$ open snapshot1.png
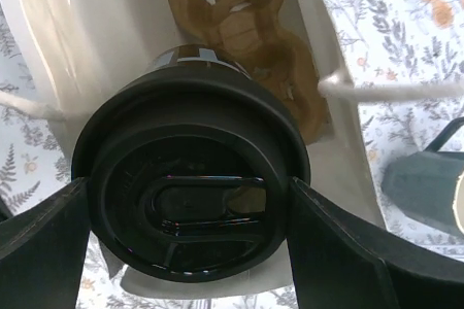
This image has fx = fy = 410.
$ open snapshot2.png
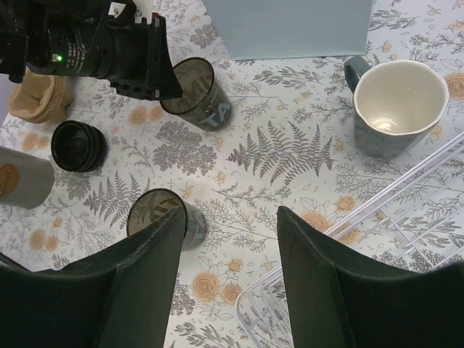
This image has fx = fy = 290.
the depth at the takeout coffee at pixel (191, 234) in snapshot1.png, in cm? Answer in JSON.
{"value_cm": 14.2}
